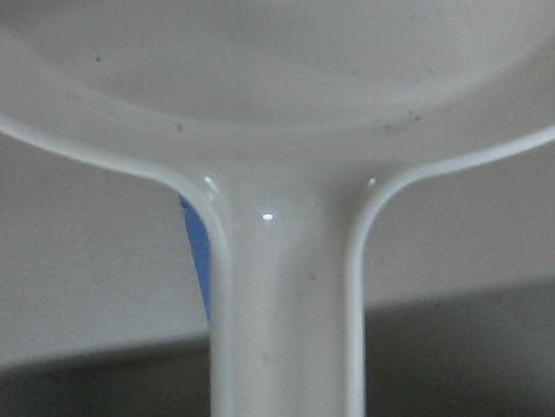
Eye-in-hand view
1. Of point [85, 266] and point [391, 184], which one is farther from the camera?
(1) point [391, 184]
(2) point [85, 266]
2
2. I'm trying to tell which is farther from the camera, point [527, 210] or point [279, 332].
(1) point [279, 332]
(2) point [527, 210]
2
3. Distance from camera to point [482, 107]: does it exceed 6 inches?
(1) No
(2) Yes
2
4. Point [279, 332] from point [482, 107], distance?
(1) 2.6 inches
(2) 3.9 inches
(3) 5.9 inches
2
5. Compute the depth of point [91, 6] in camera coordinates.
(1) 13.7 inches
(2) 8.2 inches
2
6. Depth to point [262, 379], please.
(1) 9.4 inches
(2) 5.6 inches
2
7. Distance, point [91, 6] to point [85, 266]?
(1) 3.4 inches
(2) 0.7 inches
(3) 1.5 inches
1
